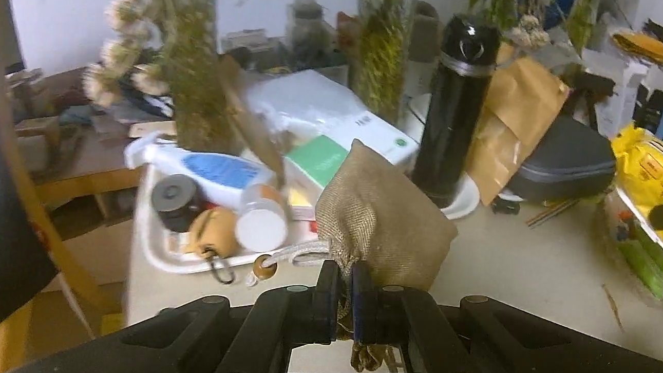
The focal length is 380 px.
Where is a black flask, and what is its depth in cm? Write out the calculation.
Pixel: (455, 112)
Edge pixels: (428, 104), (478, 116)
Apparent size = √((478 − 428)² + (116 − 104)²) = 51 px
Actual size ≈ 5.9 cm
Distance = focal length × actual size ÷ apparent size = 380 × 5.9 ÷ 51 = 44.0 cm
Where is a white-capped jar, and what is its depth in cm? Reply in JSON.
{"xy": [263, 222], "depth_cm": 37.7}
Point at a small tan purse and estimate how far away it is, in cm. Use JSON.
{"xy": [214, 231], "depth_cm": 36.7}
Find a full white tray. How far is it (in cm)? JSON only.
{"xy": [160, 252], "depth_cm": 38.4}
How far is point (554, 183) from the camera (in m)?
0.45
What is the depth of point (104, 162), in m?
0.64
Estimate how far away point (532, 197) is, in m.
0.47
